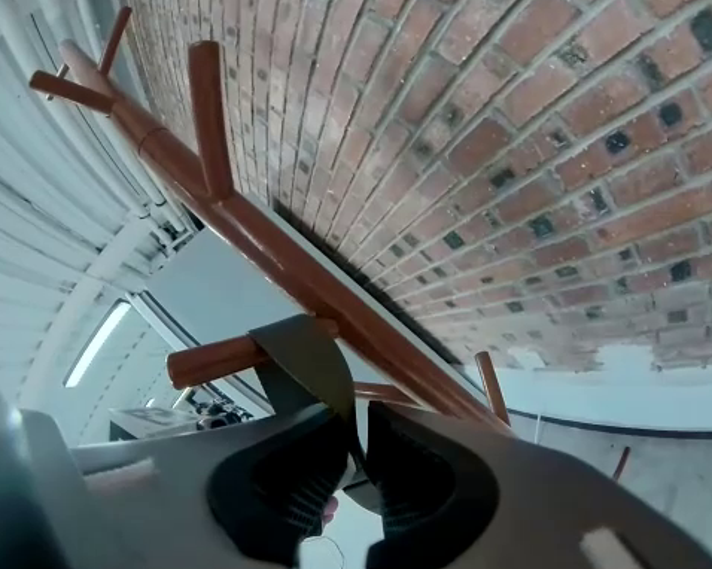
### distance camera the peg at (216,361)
10.1 cm

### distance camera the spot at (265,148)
60.0 cm

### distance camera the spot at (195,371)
9.6 cm

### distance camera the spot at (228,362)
10.3 cm

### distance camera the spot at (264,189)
81.4 cm

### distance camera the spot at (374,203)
52.6 cm

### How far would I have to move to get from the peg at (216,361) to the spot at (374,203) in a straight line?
50.0 cm

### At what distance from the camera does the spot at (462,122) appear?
27.3 cm

